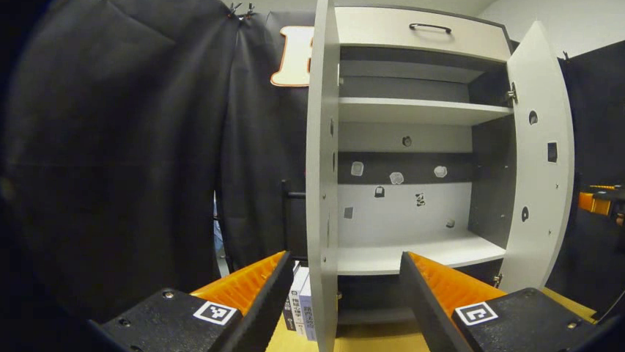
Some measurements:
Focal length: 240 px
Prompt: I want to know how far the spot at (339, 253) is from the cabinet near (408, 134).
Response: 0.468 m

Prompt: I need to know which of the spot at (341, 258) and the cabinet near (408, 134) is farther from the camera.
Response: The cabinet near (408, 134)

Prompt: How far does the camera sit from the spot at (308, 136)?
Response: 0.231 m

Prompt: For this image, is the camera closer to the spot at (324, 161) or not, when compared with the spot at (395, 295)? Yes or no?
Response: Yes

Prompt: Tell me the distance between the camera and the spot at (466, 204).
Response: 0.688 m

